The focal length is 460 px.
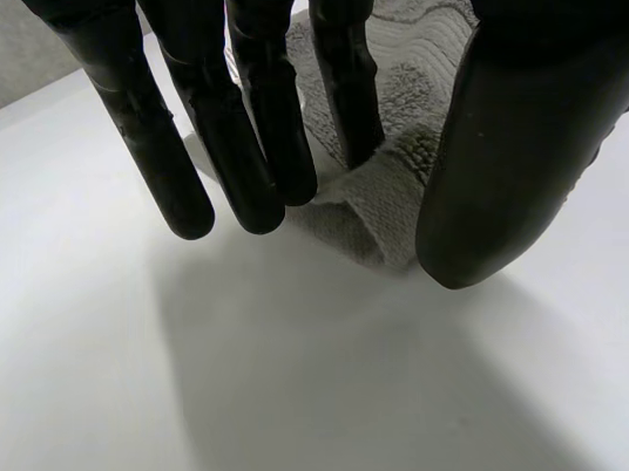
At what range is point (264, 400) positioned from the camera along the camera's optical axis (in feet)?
0.610

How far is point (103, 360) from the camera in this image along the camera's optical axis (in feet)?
0.719

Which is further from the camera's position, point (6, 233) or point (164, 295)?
point (6, 233)

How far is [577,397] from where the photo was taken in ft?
0.521

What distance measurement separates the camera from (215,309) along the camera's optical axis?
223mm

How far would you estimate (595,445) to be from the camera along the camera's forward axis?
0.485 feet

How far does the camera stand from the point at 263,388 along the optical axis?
7.47 inches

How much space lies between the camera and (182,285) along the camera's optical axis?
239 mm

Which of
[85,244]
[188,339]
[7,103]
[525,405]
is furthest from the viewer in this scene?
[7,103]

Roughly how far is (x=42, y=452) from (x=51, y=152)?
263mm

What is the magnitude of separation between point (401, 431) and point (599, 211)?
138 mm

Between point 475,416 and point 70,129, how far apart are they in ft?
1.278

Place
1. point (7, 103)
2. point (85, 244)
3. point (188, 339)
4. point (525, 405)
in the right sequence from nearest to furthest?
point (525, 405), point (188, 339), point (85, 244), point (7, 103)

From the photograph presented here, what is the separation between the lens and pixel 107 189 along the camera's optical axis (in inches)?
12.38

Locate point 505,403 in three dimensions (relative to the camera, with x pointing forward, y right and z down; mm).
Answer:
(163, 70, 62)

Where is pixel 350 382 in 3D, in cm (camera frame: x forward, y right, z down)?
(18.3, 1.4, 5.9)

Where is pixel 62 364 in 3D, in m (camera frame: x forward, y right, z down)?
(0.223, -0.120, 0.062)

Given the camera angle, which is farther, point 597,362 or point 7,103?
point 7,103

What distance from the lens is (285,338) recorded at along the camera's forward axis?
20.3 centimetres

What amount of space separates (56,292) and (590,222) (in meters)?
0.277

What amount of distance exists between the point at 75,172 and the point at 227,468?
25.9 cm

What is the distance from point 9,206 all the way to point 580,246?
14.27 inches

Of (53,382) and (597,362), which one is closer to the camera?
(597,362)
